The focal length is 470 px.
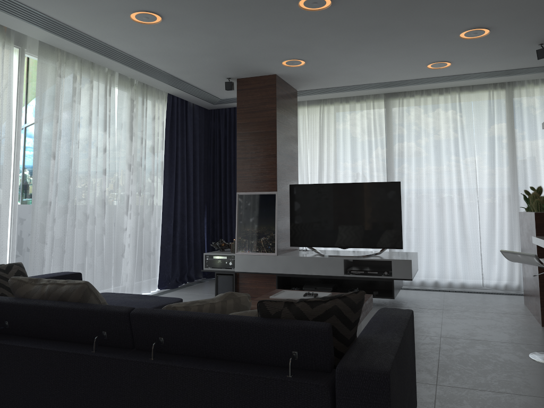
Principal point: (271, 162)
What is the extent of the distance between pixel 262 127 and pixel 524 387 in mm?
3555

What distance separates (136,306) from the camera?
11.2 ft

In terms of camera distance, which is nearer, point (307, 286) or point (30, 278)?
point (30, 278)

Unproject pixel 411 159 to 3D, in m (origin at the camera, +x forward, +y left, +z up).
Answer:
(6.21, -1.85, 0.04)

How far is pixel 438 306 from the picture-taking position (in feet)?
15.8

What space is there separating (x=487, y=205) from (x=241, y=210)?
3.06 m

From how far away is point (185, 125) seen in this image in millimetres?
6688

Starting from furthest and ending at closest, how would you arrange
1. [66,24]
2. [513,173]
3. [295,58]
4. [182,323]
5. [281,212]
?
[513,173]
[281,212]
[295,58]
[66,24]
[182,323]

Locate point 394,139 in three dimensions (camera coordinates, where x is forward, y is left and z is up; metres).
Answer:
(6.31, -1.65, 0.30)

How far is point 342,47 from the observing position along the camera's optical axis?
451cm

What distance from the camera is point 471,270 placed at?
19.0 feet

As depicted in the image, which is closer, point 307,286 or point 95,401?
point 95,401

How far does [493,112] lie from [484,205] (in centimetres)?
116

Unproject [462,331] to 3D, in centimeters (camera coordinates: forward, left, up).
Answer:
(384, -156, -139)

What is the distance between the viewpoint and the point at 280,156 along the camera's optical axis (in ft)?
17.7

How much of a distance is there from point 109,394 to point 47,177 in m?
3.02

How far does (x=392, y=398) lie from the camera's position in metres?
1.48

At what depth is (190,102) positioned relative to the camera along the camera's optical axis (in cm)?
680

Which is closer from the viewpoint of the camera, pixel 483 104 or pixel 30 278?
pixel 30 278

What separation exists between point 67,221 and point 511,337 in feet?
13.2

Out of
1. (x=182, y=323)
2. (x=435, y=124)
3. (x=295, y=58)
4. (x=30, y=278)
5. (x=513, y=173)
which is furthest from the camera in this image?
(x=435, y=124)

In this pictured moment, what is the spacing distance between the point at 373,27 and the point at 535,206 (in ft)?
7.07

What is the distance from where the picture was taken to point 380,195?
4986mm
